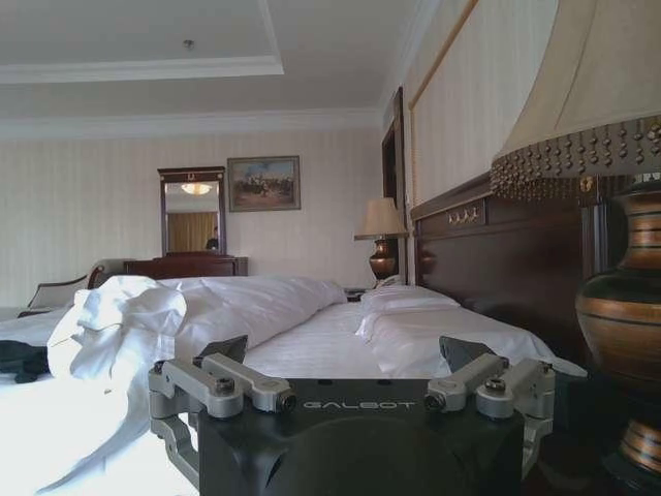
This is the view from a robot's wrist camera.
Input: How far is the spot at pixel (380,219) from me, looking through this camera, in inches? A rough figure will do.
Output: That's 124 inches.
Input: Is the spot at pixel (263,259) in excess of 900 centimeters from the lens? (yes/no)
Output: no
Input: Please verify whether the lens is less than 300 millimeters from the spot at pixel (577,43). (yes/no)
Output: no
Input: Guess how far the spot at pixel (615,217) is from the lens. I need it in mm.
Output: Maybe 852 millimeters.
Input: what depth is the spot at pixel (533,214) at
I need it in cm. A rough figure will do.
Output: Estimated at 119 centimeters.
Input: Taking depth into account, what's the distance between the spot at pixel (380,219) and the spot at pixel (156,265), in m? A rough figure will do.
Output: About 2.34 meters apart.
